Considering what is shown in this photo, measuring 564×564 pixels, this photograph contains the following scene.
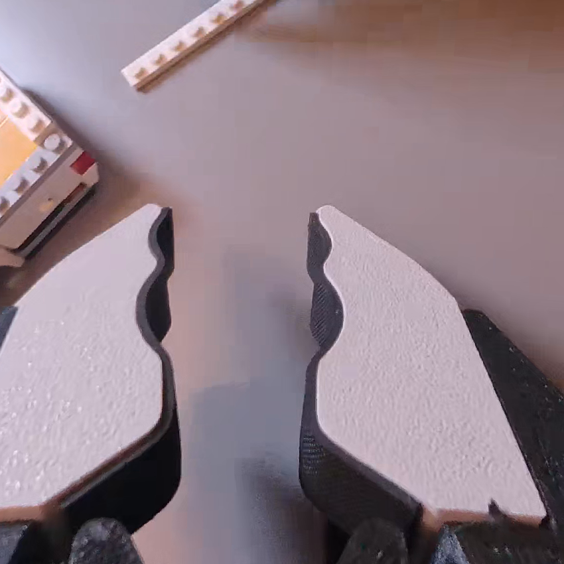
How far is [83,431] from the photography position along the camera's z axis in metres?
0.071

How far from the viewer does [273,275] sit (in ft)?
0.525

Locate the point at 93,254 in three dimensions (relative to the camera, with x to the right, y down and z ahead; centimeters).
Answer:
(-3.8, -0.6, 10.4)

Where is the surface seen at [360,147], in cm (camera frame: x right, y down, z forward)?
(2.3, -4.2, 16.3)

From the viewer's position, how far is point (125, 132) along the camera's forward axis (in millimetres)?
177

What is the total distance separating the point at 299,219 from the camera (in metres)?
0.162

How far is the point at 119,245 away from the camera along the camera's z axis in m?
0.107

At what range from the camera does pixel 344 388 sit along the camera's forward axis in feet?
0.264

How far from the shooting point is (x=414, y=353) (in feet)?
0.285

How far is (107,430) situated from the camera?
71 mm

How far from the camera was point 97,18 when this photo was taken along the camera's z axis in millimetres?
187
